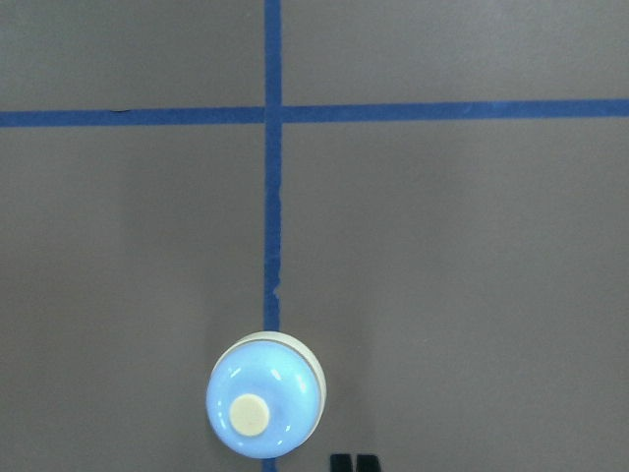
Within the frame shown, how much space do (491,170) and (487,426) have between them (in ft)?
0.461

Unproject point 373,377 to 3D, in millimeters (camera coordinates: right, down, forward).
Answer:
(33, 80, 255)

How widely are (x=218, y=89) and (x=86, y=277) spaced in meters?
0.138

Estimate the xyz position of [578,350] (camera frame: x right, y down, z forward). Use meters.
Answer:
(0.142, 0.063, 0.244)

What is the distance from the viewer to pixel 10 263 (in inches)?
11.00

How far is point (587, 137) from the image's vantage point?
244 mm

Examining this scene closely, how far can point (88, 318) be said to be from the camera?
0.274 m

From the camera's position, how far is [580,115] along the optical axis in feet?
0.802

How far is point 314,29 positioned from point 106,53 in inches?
4.98

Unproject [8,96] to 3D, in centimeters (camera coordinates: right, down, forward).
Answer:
(-19.1, -8.6, 28.1)

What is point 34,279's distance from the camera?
0.278m

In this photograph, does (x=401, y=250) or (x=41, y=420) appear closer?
(x=401, y=250)

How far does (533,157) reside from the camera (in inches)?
9.72

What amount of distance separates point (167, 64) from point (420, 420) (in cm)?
25.1

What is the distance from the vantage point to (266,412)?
21.4cm

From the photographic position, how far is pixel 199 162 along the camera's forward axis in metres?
0.267

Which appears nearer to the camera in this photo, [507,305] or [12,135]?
[507,305]

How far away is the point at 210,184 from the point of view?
10.50 inches

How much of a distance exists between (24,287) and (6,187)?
0.063 meters

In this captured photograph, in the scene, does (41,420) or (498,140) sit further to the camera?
(41,420)

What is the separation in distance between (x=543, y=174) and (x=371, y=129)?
0.096m
